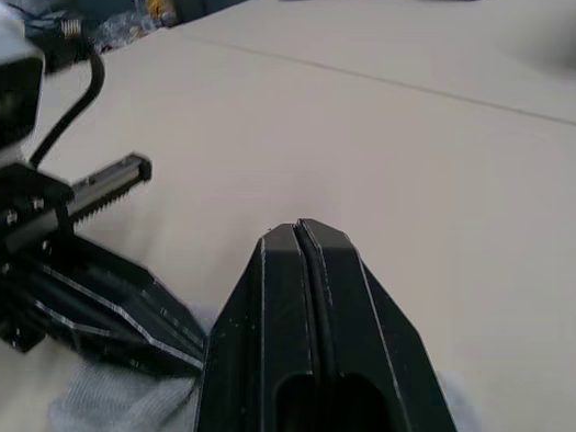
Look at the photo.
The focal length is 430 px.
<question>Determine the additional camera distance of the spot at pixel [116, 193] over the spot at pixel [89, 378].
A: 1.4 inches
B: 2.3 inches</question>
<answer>A</answer>
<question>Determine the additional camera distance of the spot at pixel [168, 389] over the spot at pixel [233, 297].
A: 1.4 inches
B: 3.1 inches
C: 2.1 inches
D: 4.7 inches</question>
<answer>C</answer>
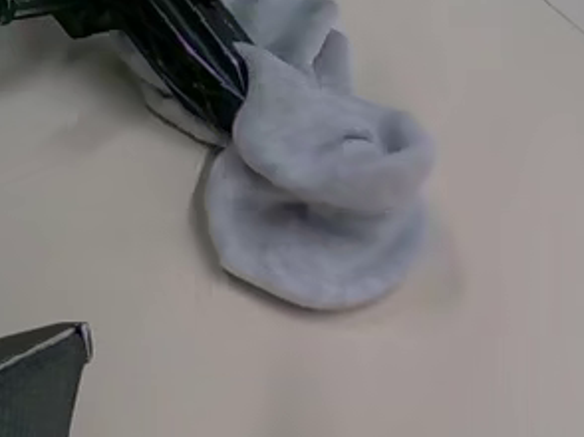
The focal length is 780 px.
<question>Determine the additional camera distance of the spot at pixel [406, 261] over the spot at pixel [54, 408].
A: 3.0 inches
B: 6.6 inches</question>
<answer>B</answer>
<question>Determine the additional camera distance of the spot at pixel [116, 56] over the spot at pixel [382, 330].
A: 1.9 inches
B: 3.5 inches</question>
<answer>B</answer>
